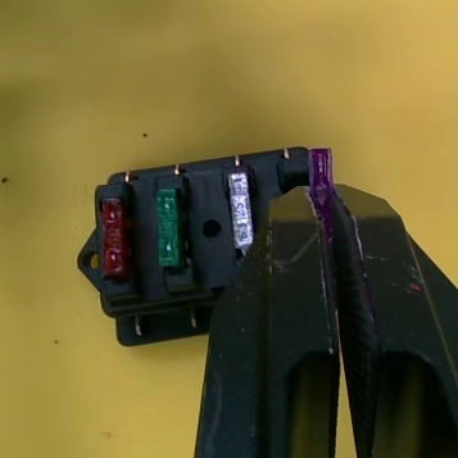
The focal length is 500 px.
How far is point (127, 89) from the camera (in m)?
0.179
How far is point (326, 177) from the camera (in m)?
0.100
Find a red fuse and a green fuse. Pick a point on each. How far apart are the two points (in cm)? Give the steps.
Red fuse: at (116, 225), depth ≈ 14.1 cm
Green fuse: at (169, 218), depth ≈ 14.1 cm
Offset across the image ≈ 1.6 cm
Depth offset = 14.1 - 14.1 = 0.0 cm
Total distance = sqrt(offset across the image^2 + depth offset^2) = sqrt(1.6^2 + 0.0^2) = 1.6 cm
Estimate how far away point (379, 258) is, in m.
0.071
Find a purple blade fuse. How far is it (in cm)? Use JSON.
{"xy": [321, 186], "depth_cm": 9.6}
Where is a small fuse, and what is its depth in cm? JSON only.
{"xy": [239, 180], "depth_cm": 14.5}
